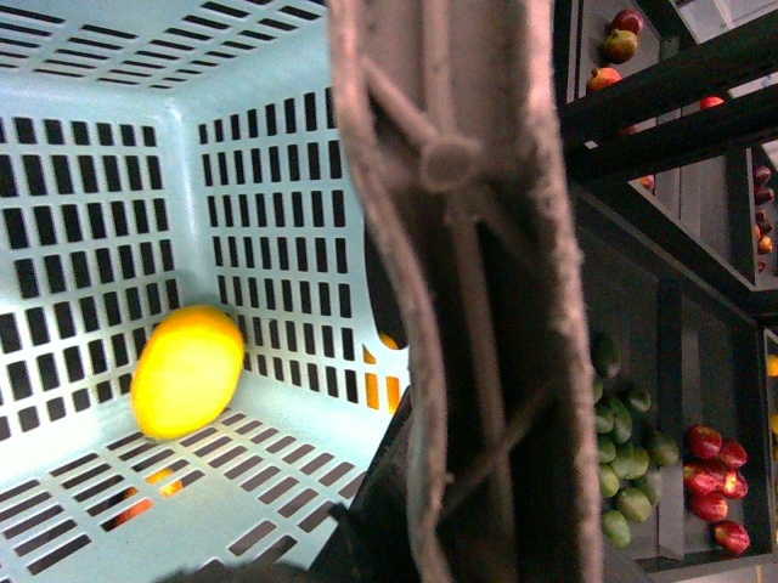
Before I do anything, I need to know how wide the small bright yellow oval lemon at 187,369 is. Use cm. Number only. 6.1
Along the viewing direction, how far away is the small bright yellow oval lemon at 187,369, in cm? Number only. 28.8
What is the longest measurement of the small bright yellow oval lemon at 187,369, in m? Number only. 0.085
